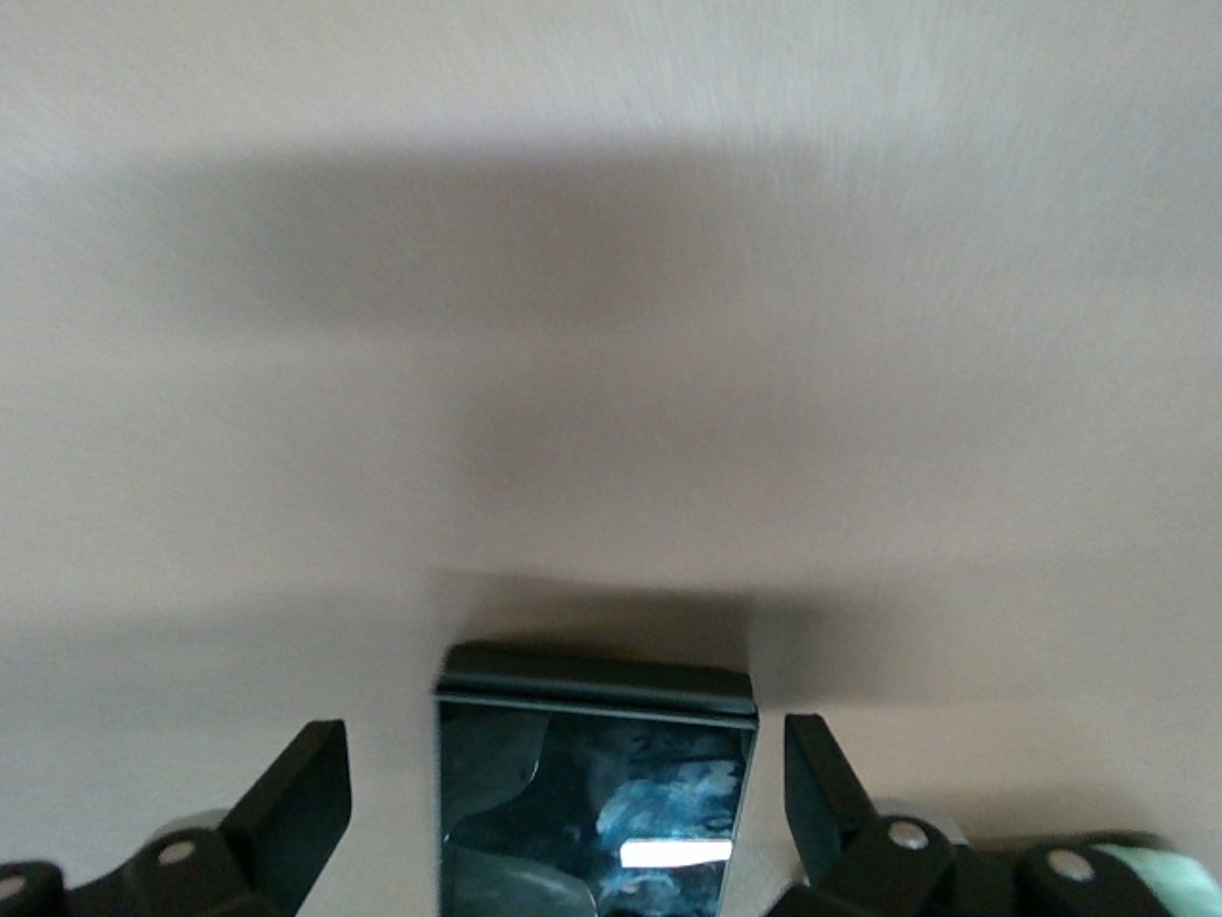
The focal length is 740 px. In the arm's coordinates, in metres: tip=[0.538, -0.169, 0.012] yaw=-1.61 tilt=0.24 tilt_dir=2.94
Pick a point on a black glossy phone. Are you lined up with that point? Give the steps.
Black glossy phone: pixel (590, 795)
Where the gripper would land: (567, 730)
Gap right in the image ~ 0.005 m
Gap up in the image ~ -0.014 m
Image right, in the arm's axes = (cos(yaw), sin(yaw)) = (cos(-1.61), sin(-1.61)) = (-0.039, -0.999)
Image up, in the arm's axes = (-sin(yaw), cos(yaw)) = (0.999, -0.039)
Move = gap right * image right + gap up * image up = 0.005 * (-0.039, -0.999) + (-0.014) * (0.999, -0.039) = (-0.014, -0.004) m
Target = tip + move = (0.538, -0.169) + (-0.014, -0.004) = (0.524, -0.173) m
Length of the move = sqrt((-0.014)**2 + (-0.004)**2) = 0.015 m
Lined up (within 0.02 m)? 0.015 < 0.02, so yes
